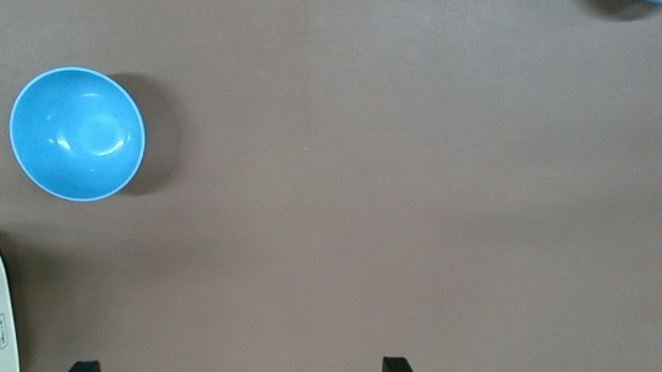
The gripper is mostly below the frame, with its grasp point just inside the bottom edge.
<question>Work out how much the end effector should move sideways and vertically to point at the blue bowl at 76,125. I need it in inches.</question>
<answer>left by 8.1; up by 3.9</answer>
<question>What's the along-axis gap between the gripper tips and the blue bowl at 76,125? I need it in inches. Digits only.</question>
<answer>14.2</answer>
